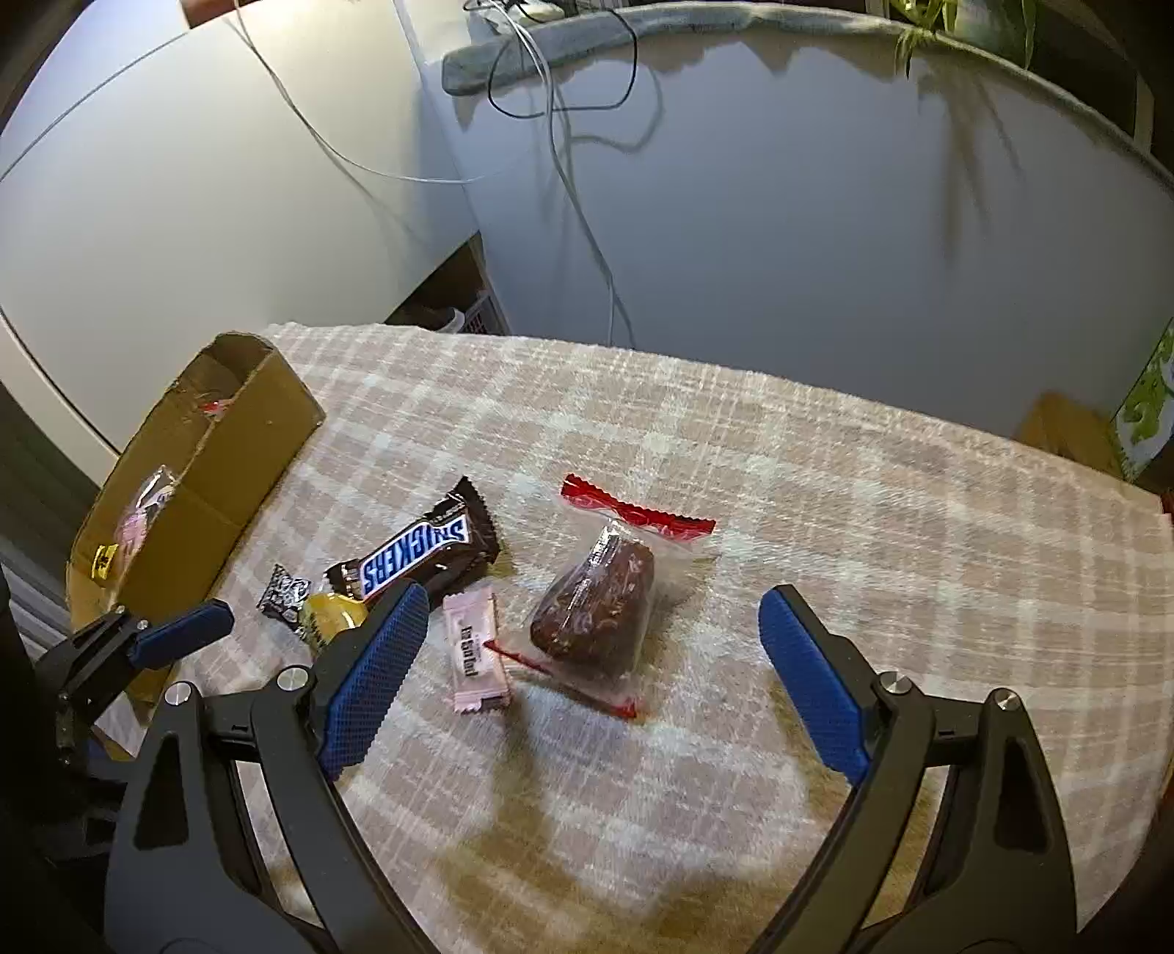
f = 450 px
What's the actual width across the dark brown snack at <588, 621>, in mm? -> 32 mm.
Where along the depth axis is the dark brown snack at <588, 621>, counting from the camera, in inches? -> 5 in.
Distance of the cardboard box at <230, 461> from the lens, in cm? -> 20 cm.
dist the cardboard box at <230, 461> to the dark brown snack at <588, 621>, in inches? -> 9 in.
